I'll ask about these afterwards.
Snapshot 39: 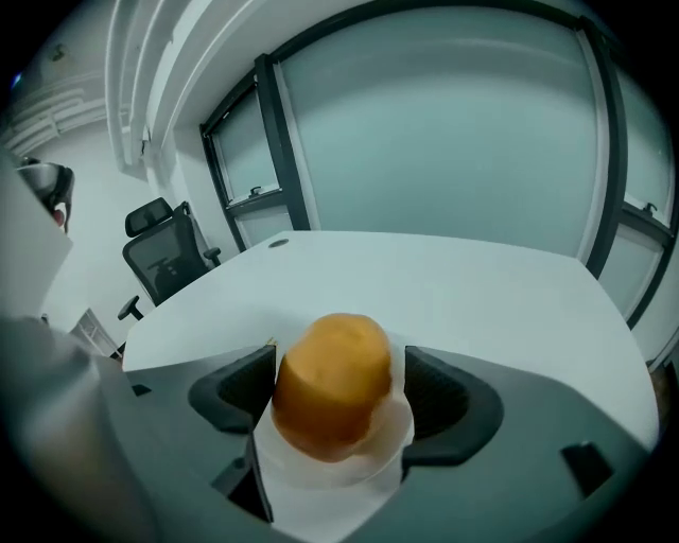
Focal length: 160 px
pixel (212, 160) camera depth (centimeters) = 105.1
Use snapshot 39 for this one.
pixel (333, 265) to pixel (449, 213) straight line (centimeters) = 65.8
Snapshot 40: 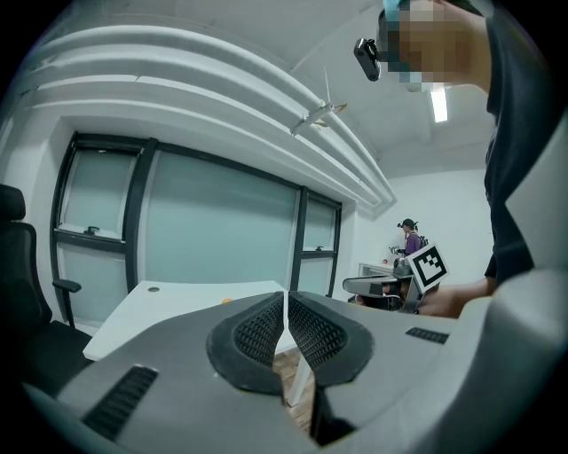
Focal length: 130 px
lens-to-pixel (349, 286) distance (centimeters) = 23.9
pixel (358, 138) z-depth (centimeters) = 204.1
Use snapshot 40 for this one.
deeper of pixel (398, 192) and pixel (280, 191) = pixel (398, 192)
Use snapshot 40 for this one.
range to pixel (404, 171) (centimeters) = 215.3
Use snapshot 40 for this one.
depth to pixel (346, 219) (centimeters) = 214.9
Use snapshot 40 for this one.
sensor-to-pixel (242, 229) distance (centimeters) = 132.8
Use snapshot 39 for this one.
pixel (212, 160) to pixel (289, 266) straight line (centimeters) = 157.5
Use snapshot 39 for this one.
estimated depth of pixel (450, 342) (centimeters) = 13.9
